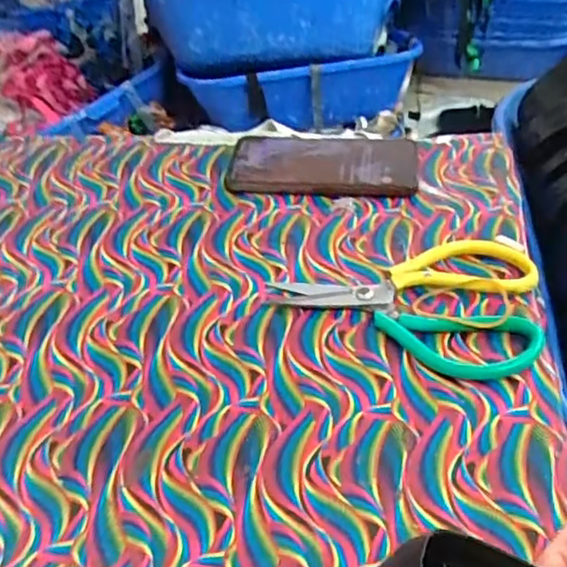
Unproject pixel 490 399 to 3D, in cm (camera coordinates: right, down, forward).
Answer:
(12.5, 7.1, 37.4)

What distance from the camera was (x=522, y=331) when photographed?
40.4 centimetres

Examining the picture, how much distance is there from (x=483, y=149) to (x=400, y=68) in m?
1.170

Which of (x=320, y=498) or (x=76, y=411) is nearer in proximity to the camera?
(x=320, y=498)

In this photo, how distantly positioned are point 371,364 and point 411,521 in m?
0.112

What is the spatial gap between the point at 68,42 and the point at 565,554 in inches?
83.06

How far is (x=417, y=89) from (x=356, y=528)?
2.104 metres

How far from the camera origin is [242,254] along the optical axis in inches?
19.73

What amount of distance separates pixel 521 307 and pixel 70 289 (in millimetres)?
326

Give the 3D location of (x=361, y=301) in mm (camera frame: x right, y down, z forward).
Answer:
(55, 13, 442)

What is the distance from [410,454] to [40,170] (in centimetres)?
45.0

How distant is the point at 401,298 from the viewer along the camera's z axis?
1.465ft

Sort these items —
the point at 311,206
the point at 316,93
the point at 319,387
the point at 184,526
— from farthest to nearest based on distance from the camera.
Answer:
the point at 316,93 > the point at 311,206 > the point at 319,387 > the point at 184,526

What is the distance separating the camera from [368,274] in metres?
0.467

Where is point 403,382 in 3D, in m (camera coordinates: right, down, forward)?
(0.075, 0.062, 0.392)

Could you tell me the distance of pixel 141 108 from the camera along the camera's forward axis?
1787 mm

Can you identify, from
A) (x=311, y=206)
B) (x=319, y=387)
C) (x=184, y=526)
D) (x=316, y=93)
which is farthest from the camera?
(x=316, y=93)

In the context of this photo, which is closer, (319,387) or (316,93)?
(319,387)

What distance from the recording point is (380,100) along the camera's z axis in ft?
5.641

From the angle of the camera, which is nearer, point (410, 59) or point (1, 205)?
point (1, 205)

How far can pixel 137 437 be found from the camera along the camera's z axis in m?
0.384

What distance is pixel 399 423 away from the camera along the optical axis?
369 millimetres

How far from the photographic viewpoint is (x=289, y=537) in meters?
0.325
